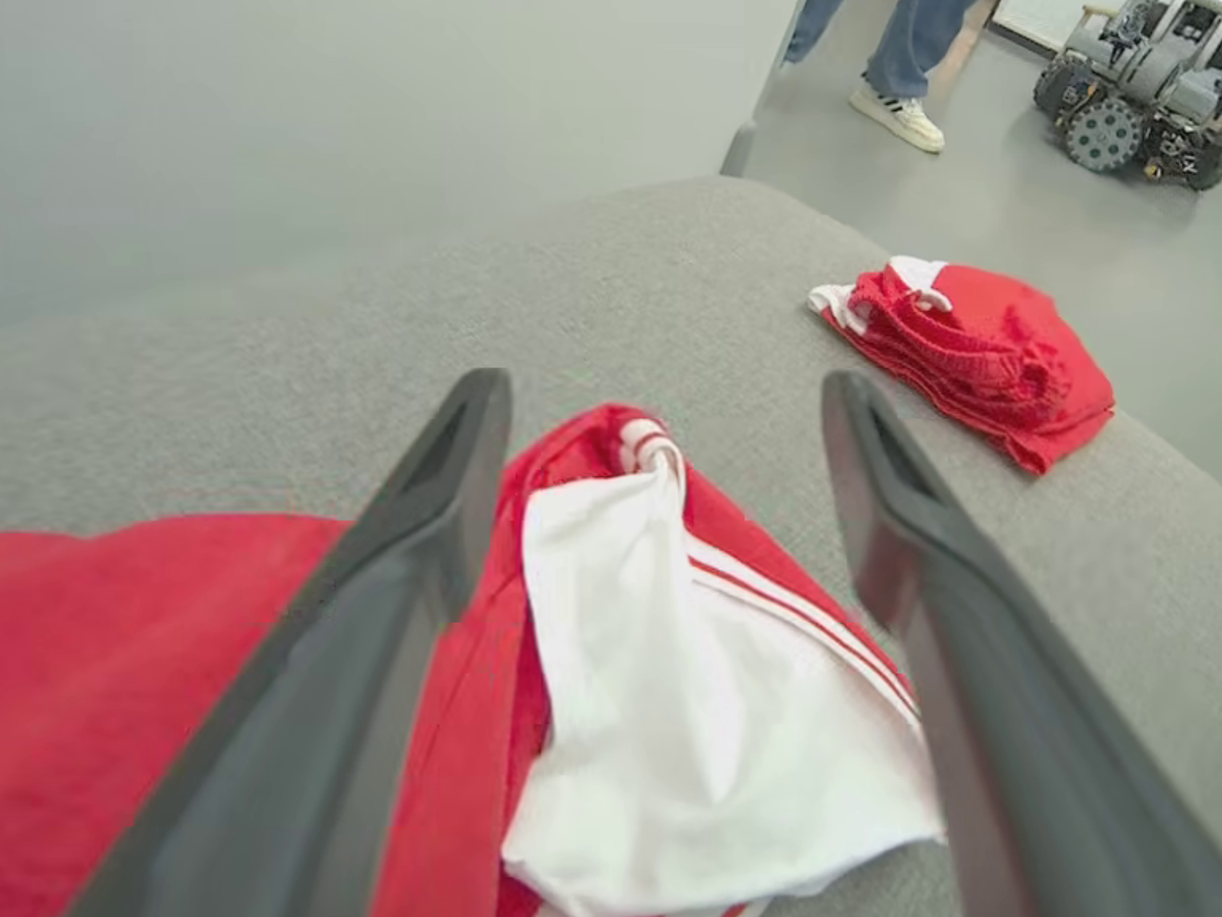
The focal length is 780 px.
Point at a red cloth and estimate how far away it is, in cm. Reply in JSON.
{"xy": [985, 354], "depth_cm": 40.7}
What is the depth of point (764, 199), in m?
0.613
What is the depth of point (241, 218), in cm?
63.6
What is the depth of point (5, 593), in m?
0.182
